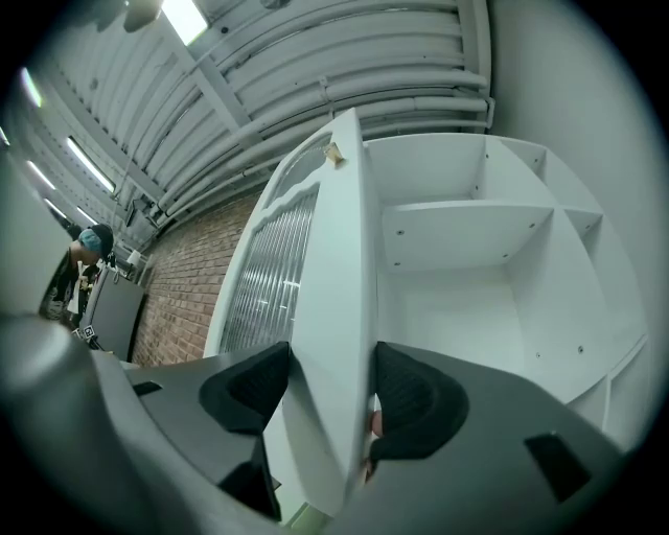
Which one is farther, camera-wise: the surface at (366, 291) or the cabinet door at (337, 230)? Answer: cabinet door at (337, 230)
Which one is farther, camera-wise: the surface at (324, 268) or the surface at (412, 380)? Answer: surface at (324, 268)
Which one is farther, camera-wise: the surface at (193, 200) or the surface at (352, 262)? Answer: surface at (193, 200)
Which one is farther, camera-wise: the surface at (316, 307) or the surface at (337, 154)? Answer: surface at (337, 154)
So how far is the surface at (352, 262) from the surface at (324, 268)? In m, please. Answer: 0.021
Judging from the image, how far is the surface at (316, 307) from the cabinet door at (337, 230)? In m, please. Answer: 0.059
